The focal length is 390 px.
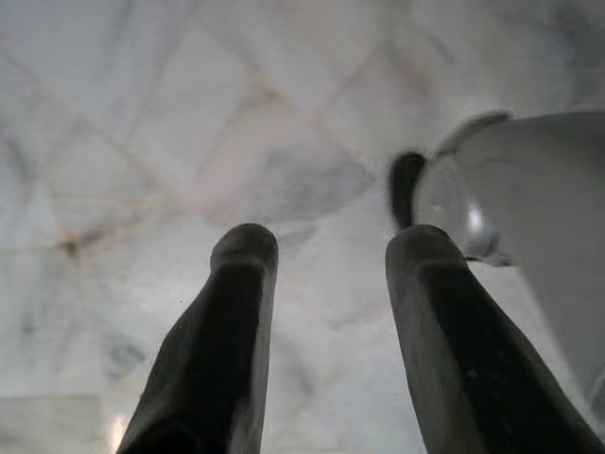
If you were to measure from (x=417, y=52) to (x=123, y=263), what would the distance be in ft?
1.967

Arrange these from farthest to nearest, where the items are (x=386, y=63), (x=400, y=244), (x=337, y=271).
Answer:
(x=337, y=271), (x=386, y=63), (x=400, y=244)

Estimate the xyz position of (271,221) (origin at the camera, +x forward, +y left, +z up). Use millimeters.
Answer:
(633, 53, 8)

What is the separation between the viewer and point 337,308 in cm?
64.3

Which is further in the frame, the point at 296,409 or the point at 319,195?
the point at 296,409

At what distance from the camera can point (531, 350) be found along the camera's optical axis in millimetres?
63

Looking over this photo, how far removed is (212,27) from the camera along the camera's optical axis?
59.7cm

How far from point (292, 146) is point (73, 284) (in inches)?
19.41

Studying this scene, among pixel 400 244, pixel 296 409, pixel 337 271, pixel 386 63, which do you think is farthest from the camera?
pixel 296 409

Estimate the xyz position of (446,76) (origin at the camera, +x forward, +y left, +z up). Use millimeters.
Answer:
(552, -205, 217)

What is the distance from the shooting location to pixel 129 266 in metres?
0.692

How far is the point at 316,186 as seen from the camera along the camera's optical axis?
609mm

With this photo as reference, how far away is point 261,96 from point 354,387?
20.04 inches

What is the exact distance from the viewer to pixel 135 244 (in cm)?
68.2

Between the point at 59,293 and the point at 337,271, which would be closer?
the point at 337,271

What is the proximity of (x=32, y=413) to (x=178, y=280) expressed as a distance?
0.501 meters

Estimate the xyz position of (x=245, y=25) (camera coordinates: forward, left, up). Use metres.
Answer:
(0.588, 0.090, 0.309)

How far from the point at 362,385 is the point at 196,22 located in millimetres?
654

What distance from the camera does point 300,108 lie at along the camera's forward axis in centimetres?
59.3

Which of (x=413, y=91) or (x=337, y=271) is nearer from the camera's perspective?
(x=413, y=91)

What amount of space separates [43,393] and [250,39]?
0.823 m

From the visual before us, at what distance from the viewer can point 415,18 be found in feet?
1.796

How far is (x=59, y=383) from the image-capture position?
0.794 metres
